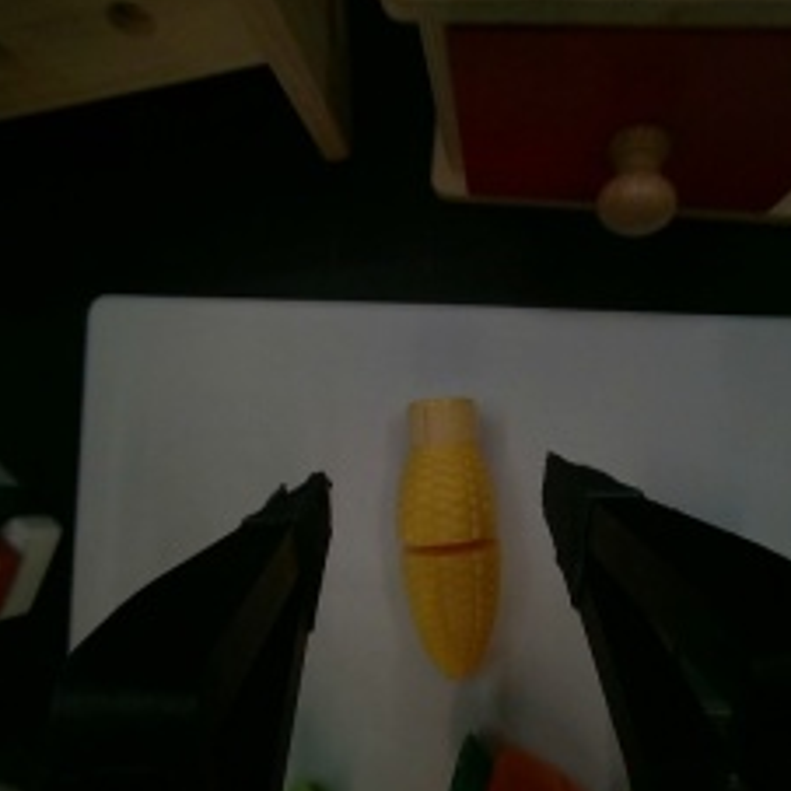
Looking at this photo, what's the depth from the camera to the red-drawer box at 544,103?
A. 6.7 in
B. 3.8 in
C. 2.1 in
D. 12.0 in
A. 6.7 in
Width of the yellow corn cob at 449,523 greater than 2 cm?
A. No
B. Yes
B. Yes
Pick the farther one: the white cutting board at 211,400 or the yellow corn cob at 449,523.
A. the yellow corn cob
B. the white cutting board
B. the white cutting board
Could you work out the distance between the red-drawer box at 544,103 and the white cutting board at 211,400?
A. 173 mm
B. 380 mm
A. 173 mm
